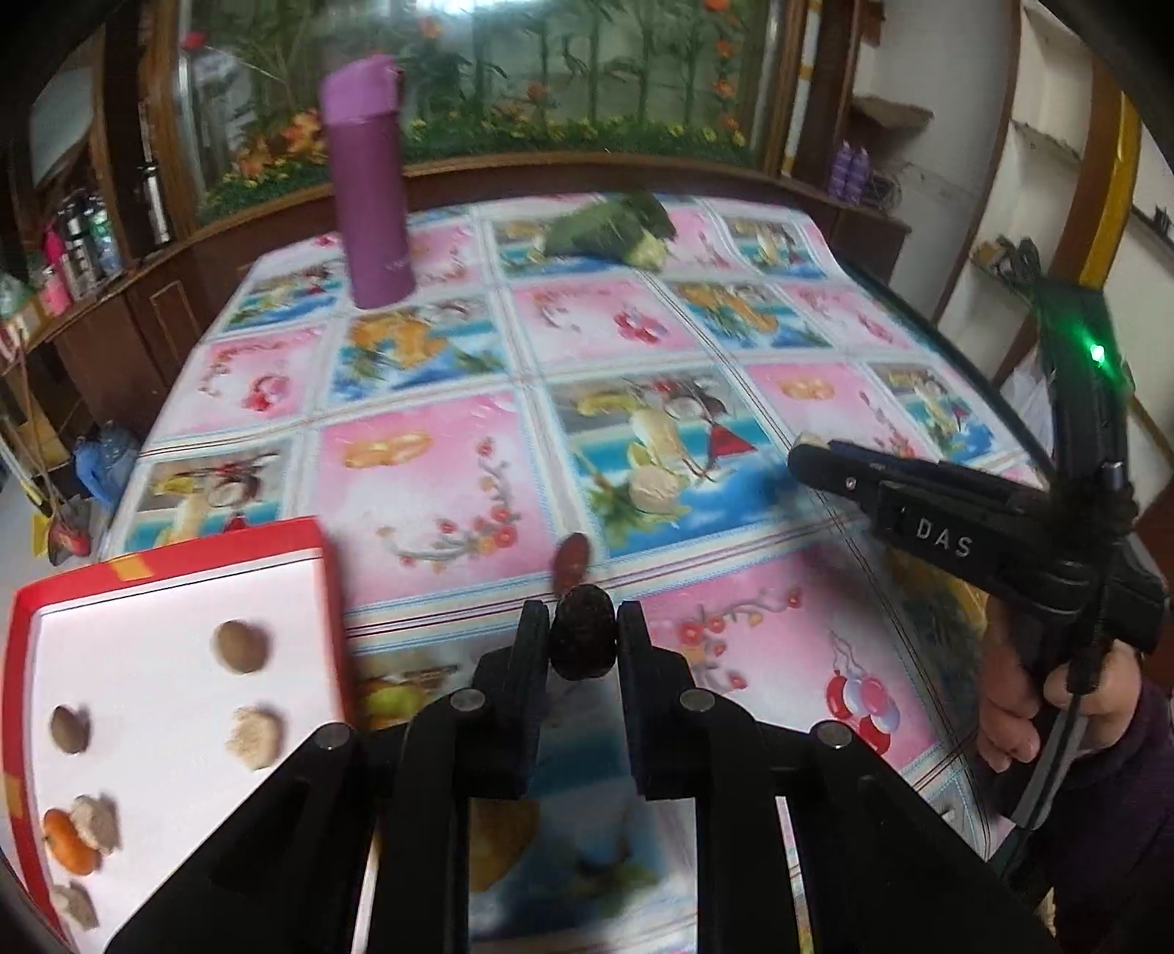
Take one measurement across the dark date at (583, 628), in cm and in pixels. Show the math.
Real size ~ 2.7 cm
Endpoints: (581, 680), (586, 583)
Size in pixels = sqrt((586 - 581)**2 + (680 - 583)**2) = 97 px
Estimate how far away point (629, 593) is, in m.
0.20
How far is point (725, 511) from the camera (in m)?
0.23
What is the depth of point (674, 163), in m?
1.03
